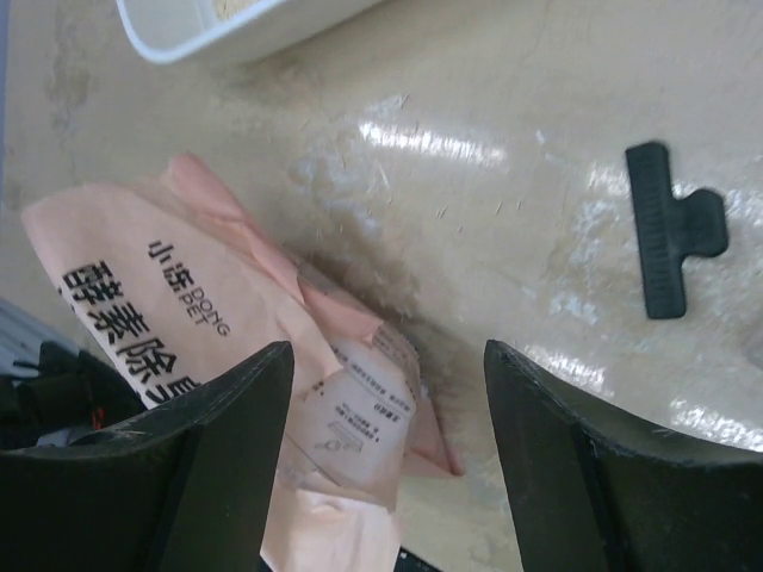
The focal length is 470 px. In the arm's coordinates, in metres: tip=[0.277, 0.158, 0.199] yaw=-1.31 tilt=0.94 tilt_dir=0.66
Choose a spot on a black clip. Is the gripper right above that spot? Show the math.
Black clip: at (667, 232)
Spot straight below the gripper: (522, 311)
Offset right in the picture ≈ 0.083 m
Offset up in the picture ≈ 0.047 m
Picture right, in the arm's axes = (cos(yaw), sin(yaw)) = (cos(-1.31), sin(-1.31)) = (0.258, -0.966)
Picture up, in the arm's axes = (-sin(yaw), cos(yaw)) = (0.966, 0.258)
Move = offset right × picture right + offset up × picture up = 0.083 × (0.258, -0.966) + 0.047 × (0.966, 0.258) = (0.067, -0.068) m
Goal = tip + move = (0.277, 0.158) + (0.067, -0.068) = (0.344, 0.090) m
Distance to move = √(0.067² + (-0.068)²) = 0.095 m
Lined up (within 0.02 m)? 0.095 ≥ 0.02, so no
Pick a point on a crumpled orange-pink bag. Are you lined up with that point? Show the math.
Crumpled orange-pink bag: at (180, 274)
Spot straight below the gripper: (522, 311)
Offset right in the picture ≈ -0.157 m
Offset up in the picture ≈ 0.024 m
Picture right, in the arm's axes = (cos(yaw), sin(yaw)) = (cos(-1.31), sin(-1.31)) = (0.258, -0.966)
Picture up, in the arm's axes = (-sin(yaw), cos(yaw)) = (0.966, 0.258)
Move = offset right × picture right + offset up × picture up = -0.157 × (0.258, -0.966) + 0.024 × (0.966, 0.258) = (-0.017, 0.158) m
Goal = tip + move = (0.277, 0.158) + (-0.017, 0.158) = (0.260, 0.316) m
Distance to move = √((-0.017)² + 0.158²) = 0.159 m
Lined up (within 0.02 m)? 0.159 ≥ 0.02, so no
